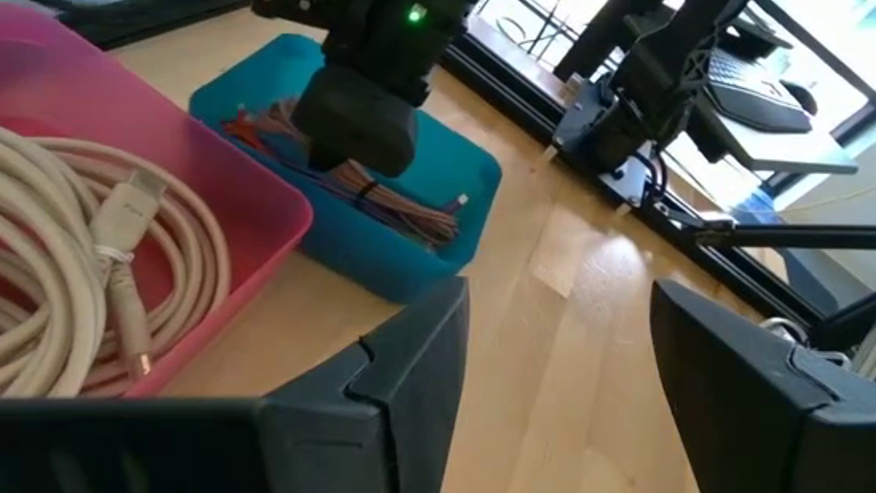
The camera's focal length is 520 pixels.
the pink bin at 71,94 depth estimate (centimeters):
27.7
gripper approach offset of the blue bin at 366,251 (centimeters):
20.0
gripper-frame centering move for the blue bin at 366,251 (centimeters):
left: 10.2, then down: 7.9
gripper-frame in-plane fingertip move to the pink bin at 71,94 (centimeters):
left: 24.9, then up: 2.0
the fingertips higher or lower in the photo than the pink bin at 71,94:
lower
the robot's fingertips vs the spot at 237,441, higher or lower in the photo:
higher
